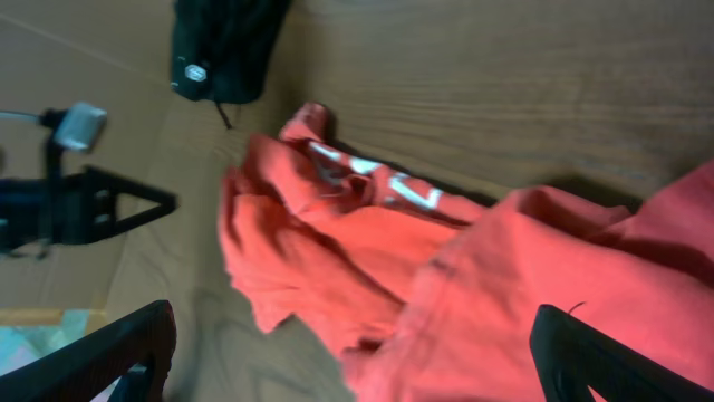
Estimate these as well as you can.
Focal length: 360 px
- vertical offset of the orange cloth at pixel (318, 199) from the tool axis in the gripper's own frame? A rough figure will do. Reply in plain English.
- You'd move 2 inches down.
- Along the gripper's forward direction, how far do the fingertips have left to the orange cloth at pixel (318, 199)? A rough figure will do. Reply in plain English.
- Estimated 8 inches.
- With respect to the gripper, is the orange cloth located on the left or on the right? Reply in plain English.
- For the orange cloth, it's left.
